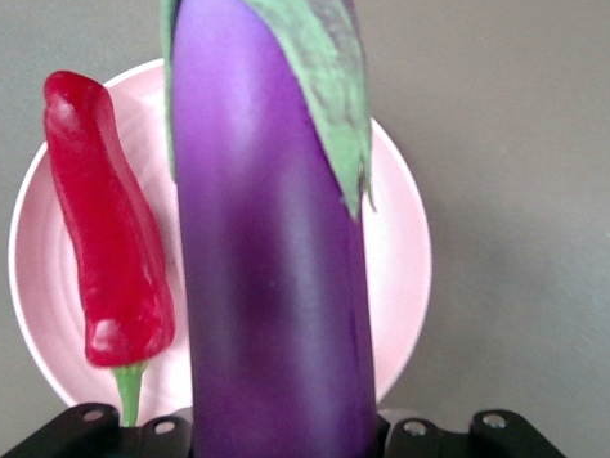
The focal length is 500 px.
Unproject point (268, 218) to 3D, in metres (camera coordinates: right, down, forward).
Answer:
(-0.007, -0.002, 0.091)

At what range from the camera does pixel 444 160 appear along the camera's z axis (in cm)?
25.5

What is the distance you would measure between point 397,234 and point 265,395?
0.158 meters

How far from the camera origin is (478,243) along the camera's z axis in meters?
0.257

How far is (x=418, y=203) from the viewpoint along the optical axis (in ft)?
0.751

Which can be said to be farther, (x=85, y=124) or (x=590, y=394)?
(x=590, y=394)

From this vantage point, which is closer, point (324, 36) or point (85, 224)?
point (324, 36)

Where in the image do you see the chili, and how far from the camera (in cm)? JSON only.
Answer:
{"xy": [111, 238], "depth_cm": 22.3}

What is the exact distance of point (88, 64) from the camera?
26.3 centimetres

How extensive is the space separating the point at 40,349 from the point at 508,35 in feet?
0.917

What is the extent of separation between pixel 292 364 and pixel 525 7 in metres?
0.238

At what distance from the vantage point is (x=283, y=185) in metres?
0.091

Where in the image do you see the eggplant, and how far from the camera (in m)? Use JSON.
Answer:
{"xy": [270, 290], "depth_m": 0.093}

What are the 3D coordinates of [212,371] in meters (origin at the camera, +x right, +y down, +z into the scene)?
(-0.018, 0.028, 0.100)

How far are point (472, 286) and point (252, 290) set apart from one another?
0.193 meters

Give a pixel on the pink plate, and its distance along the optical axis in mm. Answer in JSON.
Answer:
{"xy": [400, 251], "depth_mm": 242}

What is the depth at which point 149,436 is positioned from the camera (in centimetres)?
11.6

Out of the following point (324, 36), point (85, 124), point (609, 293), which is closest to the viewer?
point (324, 36)

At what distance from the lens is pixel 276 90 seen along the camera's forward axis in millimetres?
88

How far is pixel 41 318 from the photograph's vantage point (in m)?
0.250
